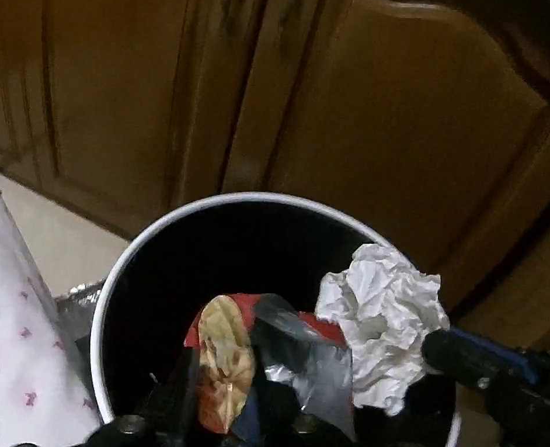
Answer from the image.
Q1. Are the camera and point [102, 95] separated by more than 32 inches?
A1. No

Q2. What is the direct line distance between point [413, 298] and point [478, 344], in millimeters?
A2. They're about 42 millimeters apart.

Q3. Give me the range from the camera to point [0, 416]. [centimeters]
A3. Its depth is about 10.8 centimeters.

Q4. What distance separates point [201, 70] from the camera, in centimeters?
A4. It's about 46.4 centimeters away.

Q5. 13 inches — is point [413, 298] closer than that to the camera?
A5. Yes

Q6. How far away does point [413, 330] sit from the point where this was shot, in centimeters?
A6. Point [413, 330] sits about 14.9 centimeters away.

